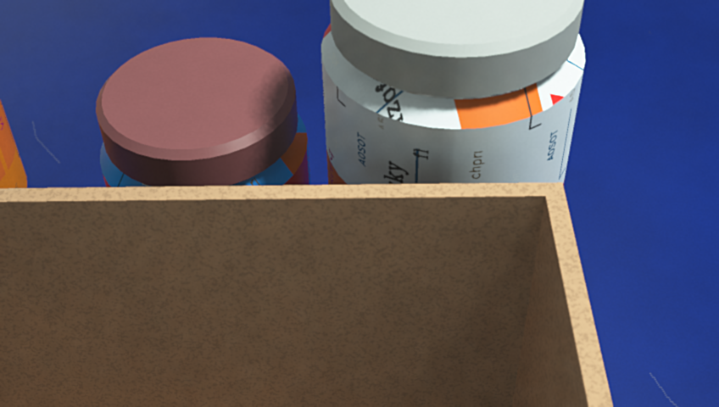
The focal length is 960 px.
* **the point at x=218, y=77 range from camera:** 0.275m
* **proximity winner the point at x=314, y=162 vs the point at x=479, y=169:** the point at x=479, y=169
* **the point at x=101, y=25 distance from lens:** 0.486m
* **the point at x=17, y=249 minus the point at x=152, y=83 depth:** -0.048m
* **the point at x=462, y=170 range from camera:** 0.229m
